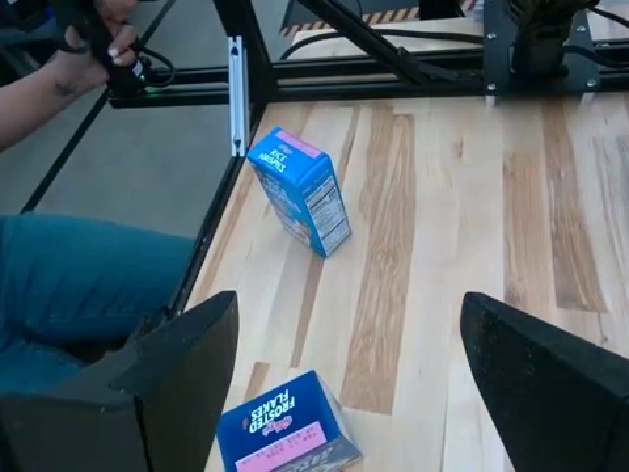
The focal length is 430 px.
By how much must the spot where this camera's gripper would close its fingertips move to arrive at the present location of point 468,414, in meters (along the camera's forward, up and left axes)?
(0.236, -0.126, -0.116)

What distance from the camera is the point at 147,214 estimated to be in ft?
5.871

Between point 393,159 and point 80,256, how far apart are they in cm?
43.8

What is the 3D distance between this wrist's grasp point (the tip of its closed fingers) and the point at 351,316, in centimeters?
31.3

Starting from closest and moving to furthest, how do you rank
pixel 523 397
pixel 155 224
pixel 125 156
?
pixel 523 397, pixel 155 224, pixel 125 156

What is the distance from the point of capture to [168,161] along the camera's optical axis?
195.4 centimetres

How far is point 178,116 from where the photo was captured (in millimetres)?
2138

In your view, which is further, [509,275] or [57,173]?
[57,173]

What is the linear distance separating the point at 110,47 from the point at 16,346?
42.9cm

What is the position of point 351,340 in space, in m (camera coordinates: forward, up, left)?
(0.402, -0.098, -0.035)

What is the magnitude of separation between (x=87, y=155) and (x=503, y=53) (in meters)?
2.115

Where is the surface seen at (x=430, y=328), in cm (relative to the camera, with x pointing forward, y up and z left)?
(39.3, -8.5, -10.7)

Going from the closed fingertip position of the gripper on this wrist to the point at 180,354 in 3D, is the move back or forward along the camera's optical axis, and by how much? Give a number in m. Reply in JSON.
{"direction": "back", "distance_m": 0.038}

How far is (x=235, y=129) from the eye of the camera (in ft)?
1.895

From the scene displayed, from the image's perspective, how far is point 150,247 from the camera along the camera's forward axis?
0.581 m

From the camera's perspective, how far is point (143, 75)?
68.4 centimetres

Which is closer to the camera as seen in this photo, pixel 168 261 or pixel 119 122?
pixel 168 261

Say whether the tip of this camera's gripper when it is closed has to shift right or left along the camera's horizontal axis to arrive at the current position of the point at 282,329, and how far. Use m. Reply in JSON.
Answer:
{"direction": "left", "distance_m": 0.042}

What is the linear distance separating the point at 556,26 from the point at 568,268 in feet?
0.900

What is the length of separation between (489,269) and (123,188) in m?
1.846

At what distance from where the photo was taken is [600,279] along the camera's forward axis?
1.264 ft

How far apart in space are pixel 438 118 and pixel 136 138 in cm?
191.6

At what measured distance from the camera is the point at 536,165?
0.472 metres

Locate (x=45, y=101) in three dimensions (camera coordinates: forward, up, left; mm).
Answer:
(596, 190, 381)

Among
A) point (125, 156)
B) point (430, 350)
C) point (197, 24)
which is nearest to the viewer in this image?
point (430, 350)

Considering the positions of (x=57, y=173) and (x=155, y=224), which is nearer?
(x=155, y=224)

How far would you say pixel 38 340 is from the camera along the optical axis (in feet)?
1.915
